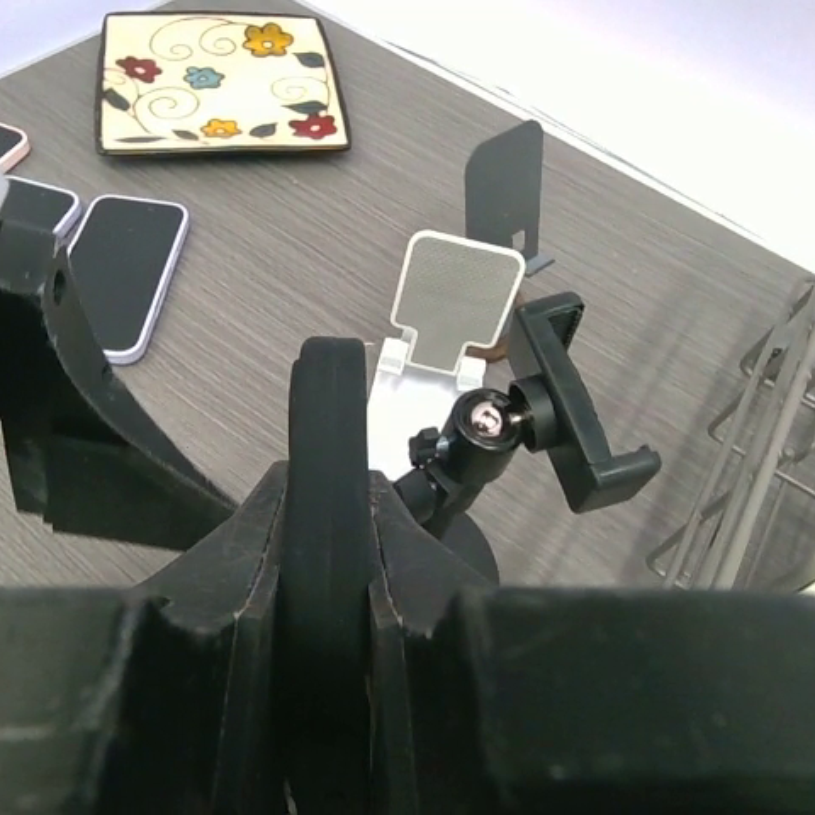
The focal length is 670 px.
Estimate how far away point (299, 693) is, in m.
0.08
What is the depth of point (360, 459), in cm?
10.1
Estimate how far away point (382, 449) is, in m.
0.42
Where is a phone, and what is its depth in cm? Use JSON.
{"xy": [126, 241], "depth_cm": 48.4}
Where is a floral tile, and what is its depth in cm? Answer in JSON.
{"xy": [191, 84], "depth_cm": 59.8}
